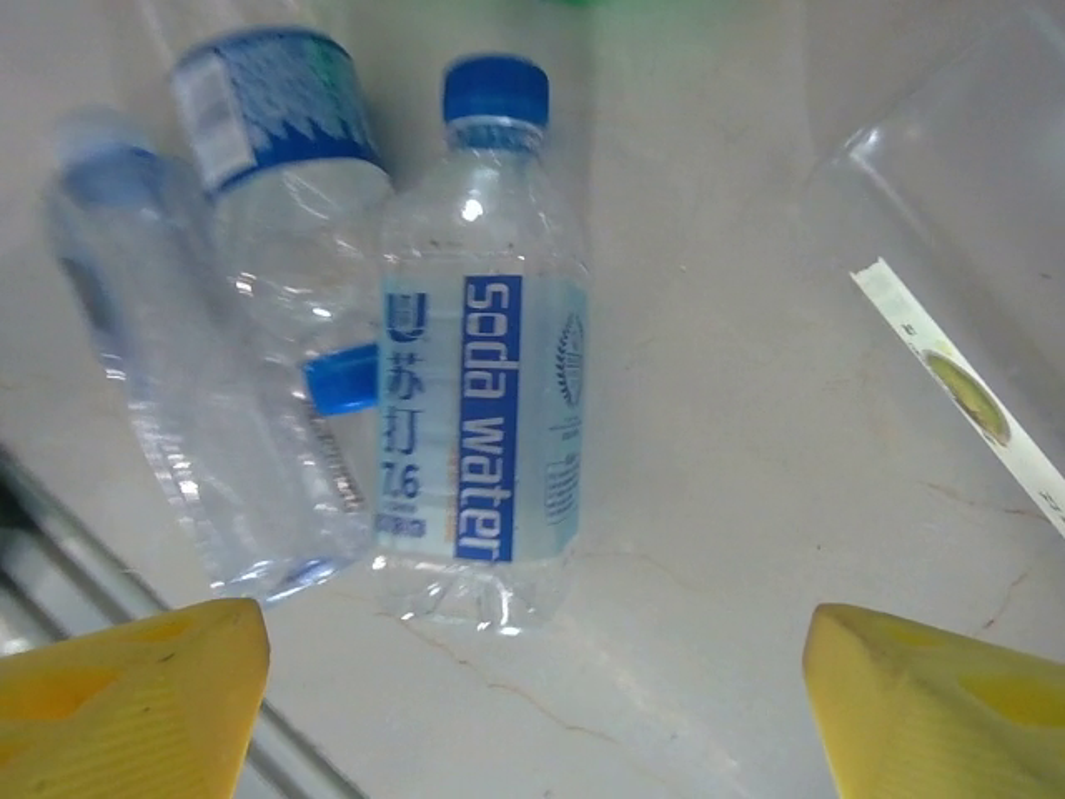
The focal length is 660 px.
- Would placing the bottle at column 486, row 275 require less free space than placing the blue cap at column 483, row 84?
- no
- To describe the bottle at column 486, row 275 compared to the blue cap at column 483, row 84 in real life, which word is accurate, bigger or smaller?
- bigger
